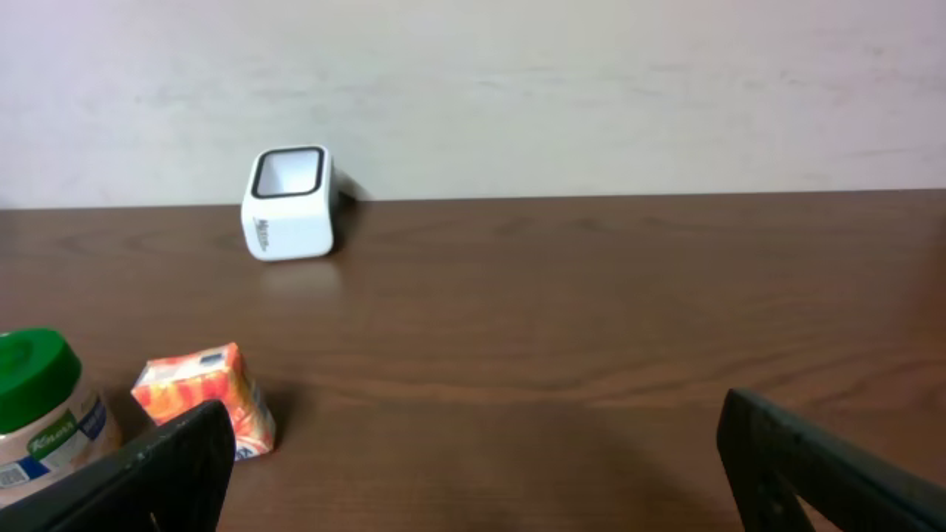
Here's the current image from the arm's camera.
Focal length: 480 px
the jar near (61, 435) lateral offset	left by 22.5 centimetres
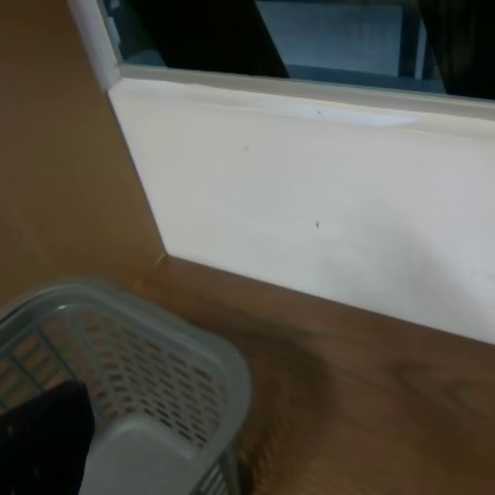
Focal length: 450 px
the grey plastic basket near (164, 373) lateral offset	left by 15.4 centimetres
